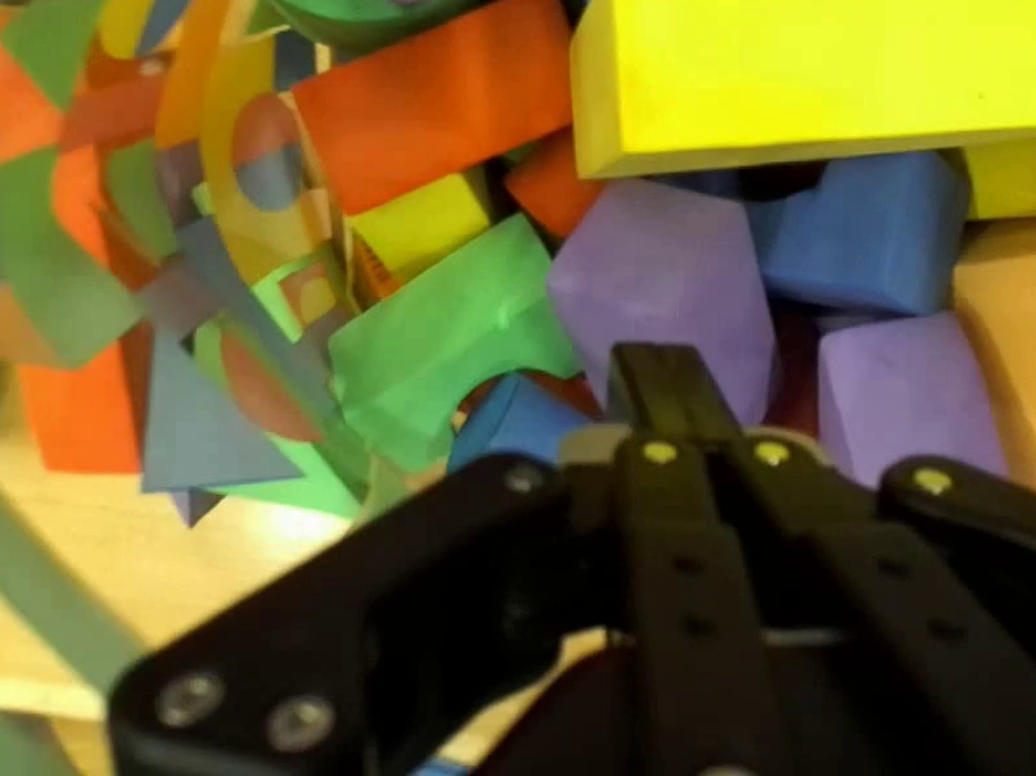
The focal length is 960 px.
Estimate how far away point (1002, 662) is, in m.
0.08
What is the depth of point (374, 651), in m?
0.09
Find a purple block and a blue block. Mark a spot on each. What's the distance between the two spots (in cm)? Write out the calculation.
Purple block: at (653, 279), depth ≈ 22.6 cm
Blue block: at (856, 240), depth ≈ 23.0 cm
Gap across the image ≈ 5.0 cm
Depth gap = 23.0 - 22.6 = 0.4 cm
Total distance = √(gap across the image² + depth gap²) = √(5.0² + 0.4²) = 5.0 cm
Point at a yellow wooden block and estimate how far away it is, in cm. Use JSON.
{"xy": [821, 51], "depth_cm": 18.4}
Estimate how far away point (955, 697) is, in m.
0.08
